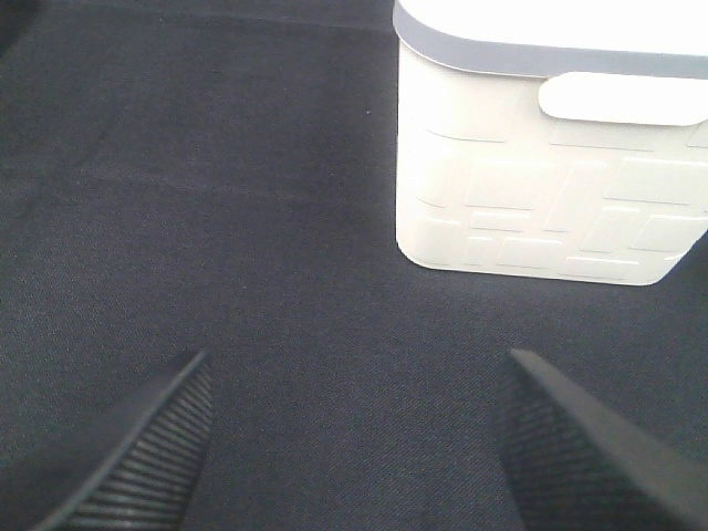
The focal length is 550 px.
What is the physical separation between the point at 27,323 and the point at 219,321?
138mm

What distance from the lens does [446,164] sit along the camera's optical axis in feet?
1.147

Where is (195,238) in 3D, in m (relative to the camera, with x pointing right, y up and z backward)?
(-0.134, 0.007, -0.466)

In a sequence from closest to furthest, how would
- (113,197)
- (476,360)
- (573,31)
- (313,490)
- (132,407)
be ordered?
(132,407)
(573,31)
(313,490)
(476,360)
(113,197)

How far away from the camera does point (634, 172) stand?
33.9 centimetres

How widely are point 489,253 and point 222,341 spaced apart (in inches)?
8.27

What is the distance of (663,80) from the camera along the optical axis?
276mm

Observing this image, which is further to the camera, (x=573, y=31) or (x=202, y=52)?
(x=202, y=52)

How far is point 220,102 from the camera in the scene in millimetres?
585

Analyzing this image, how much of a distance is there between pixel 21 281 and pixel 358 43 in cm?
44.5

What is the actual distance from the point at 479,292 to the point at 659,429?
151mm

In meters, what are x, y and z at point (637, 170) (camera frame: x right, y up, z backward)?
(0.172, 0.046, -0.339)

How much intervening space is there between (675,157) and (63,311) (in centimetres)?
42.6

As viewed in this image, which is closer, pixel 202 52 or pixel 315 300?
pixel 315 300

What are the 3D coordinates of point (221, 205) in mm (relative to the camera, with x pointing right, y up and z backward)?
(-117, 37, -491)

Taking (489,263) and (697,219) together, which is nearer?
(697,219)

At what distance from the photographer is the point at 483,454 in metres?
0.358

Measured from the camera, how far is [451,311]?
42.8 centimetres

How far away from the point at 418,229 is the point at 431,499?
7.19 inches

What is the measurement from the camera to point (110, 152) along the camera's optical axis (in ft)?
1.737

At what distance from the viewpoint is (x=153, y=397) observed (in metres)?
0.095

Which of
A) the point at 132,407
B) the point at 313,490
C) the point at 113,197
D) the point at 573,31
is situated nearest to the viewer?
the point at 132,407

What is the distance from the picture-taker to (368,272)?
1.473 feet
